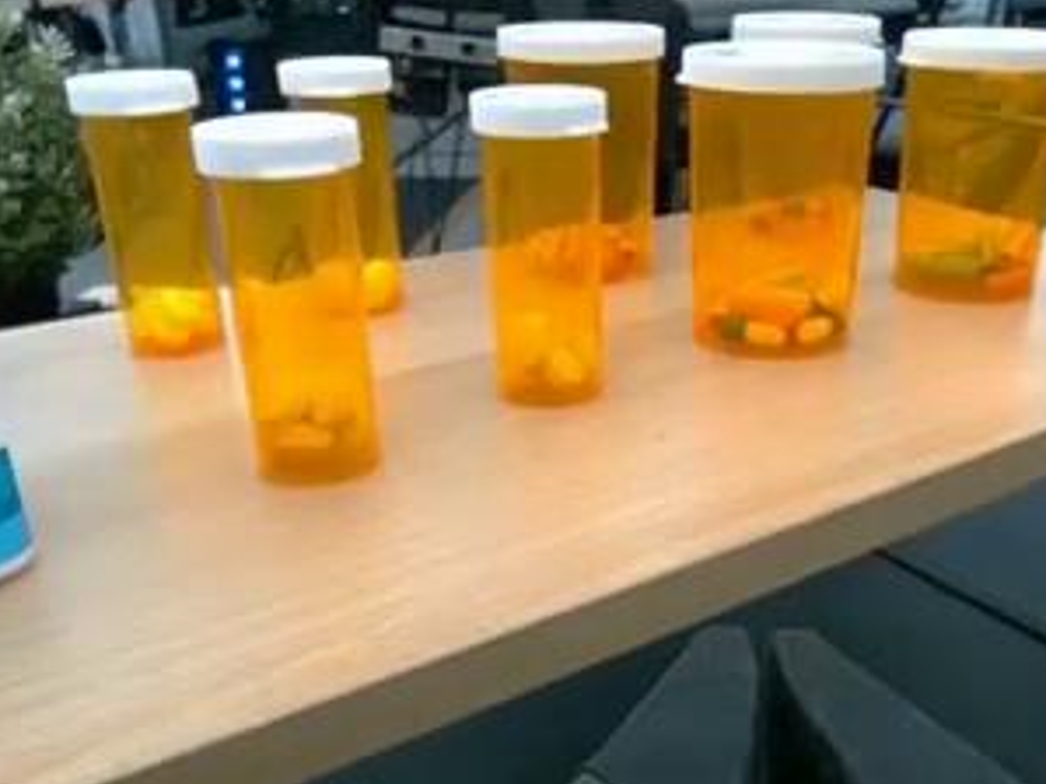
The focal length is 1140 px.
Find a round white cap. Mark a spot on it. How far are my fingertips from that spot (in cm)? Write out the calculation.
Where the fingertips would meet: pixel (751, 698), depth: about 11.0 cm
Round white cap: pixel (113, 92), depth: about 24.0 cm
Ahead = object depth - fingertip depth = 24.0 - 11.0 = 13.0 cm
Right of the fingertips: about -12.4 cm
Down from the fingertips: about -10.6 cm
Total distance = sqrt(ahead^2 + right^2 + down^2) = sqrt(13.0^2 + (-12.4)^2 + (-10.6)^2) = 20.9 cm
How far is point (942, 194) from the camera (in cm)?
30.4
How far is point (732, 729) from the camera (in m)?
0.084
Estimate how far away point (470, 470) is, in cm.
21.5
